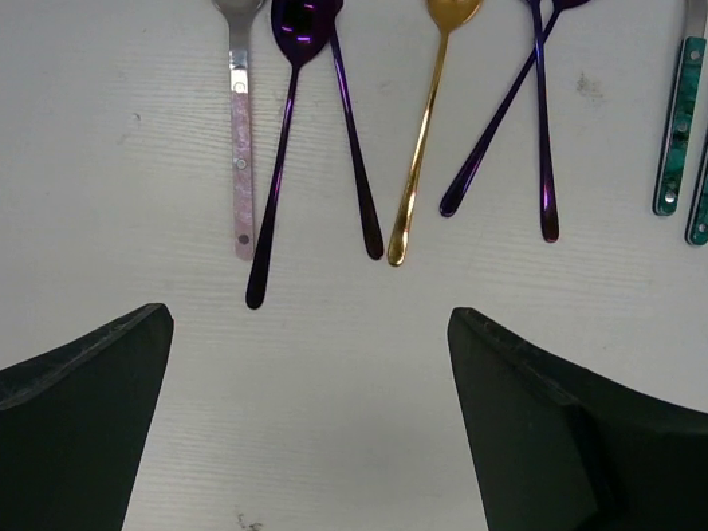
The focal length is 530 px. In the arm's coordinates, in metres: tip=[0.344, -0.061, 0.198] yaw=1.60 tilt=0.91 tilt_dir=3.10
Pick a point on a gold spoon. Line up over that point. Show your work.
Gold spoon: at (435, 89)
Where the gripper would land: (295, 292)
Gap right in the image ≈ 0.087 m
Gap up in the image ≈ 0.128 m
Image right, in the arm's axes = (cos(yaw), sin(yaw)) = (cos(1.60), sin(1.60)) = (-0.029, 1.000)
Image up, in the arm's axes = (-sin(yaw), cos(yaw)) = (-1.000, -0.029)
Move = gap right × image right + gap up × image up = 0.087 × (-0.029, 1.000) + 0.128 × (-1.000, -0.029) = (-0.131, 0.083) m
New position = tip + move = (0.344, -0.061) + (-0.131, 0.083) = (0.213, 0.022) m
Length of the move = √((-0.131)² + 0.083²) = 0.155 m
Lined up before moving (within 0.02 m)? 0.155 ≥ 0.02, so no
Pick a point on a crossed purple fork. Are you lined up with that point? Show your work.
Crossed purple fork: at (539, 102)
Where the gripper would land: (295, 292)
Gap right in the image ≈ 0.155 m
Gap up in the image ≈ 0.121 m
Image right, in the arm's axes = (cos(yaw), sin(yaw)) = (cos(1.60), sin(1.60)) = (-0.029, 1.000)
Image up, in the arm's axes = (-sin(yaw), cos(yaw)) = (-1.000, -0.029)
Move = gap right × image right + gap up × image up = 0.155 × (-0.029, 1.000) + 0.121 × (-1.000, -0.029) = (-0.125, 0.151) m
New position = tip + move = (0.344, -0.061) + (-0.125, 0.151) = (0.219, 0.090) m
Length of the move = √((-0.125)² + 0.151²) = 0.196 m
Lined up (within 0.02 m)? 0.196 ≥ 0.02, so no
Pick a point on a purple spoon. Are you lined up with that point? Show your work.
Purple spoon: at (287, 129)
Where the gripper would land: (295, 292)
Gap right in the image ≈ -0.005 m
Gap up in the image ≈ 0.101 m
Image right, in the arm's axes = (cos(yaw), sin(yaw)) = (cos(1.60), sin(1.60)) = (-0.029, 1.000)
Image up, in the arm's axes = (-sin(yaw), cos(yaw)) = (-1.000, -0.029)
Move = gap right × image right + gap up × image up = -0.005 × (-0.029, 1.000) + 0.101 × (-1.000, -0.029) = (-0.101, -0.008) m
New position = tip + move = (0.344, -0.061) + (-0.101, -0.008) = (0.243, -0.069) m
Length of the move = √((-0.101)² + (-0.008)²) = 0.101 m
Lined up (within 0.02 m)? 0.101 ≥ 0.02, so no
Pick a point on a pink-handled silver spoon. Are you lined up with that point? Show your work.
Pink-handled silver spoon: at (240, 102)
Where the gripper would land: (295, 292)
Gap right in the image ≈ -0.035 m
Gap up in the image ≈ 0.116 m
Image right, in the arm's axes = (cos(yaw), sin(yaw)) = (cos(1.60), sin(1.60)) = (-0.029, 1.000)
Image up, in the arm's axes = (-sin(yaw), cos(yaw)) = (-1.000, -0.029)
Move = gap right × image right + gap up × image up = -0.035 × (-0.029, 1.000) + 0.116 × (-1.000, -0.029) = (-0.115, -0.038) m
New position = tip + move = (0.344, -0.061) + (-0.115, -0.038) = (0.229, -0.099) m
Length of the move = √((-0.115)² + (-0.038)²) = 0.121 m
Lined up (within 0.02 m)? 0.121 ≥ 0.02, so no
